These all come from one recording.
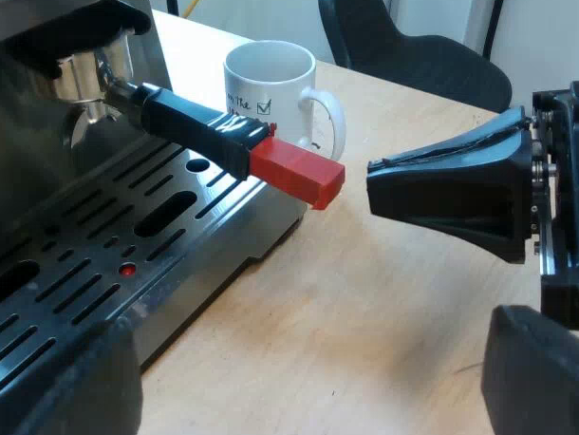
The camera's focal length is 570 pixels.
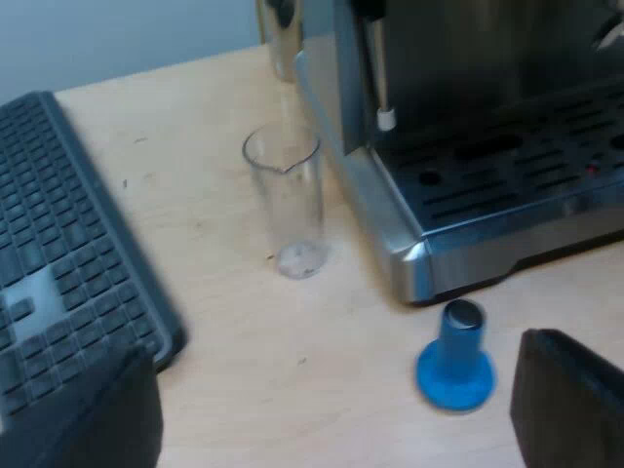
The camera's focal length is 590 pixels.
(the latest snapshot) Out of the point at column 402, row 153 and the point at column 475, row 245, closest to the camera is the point at column 475, row 245.
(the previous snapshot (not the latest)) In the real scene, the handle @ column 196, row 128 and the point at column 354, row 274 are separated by 7.8 inches, point to point.
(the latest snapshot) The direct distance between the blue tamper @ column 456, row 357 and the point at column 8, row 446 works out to 11.8 inches.
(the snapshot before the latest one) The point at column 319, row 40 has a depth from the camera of 62.3 inches.
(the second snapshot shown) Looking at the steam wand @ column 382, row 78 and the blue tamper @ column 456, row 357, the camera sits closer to the blue tamper.
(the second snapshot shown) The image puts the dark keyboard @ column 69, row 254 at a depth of 19.2 inches.
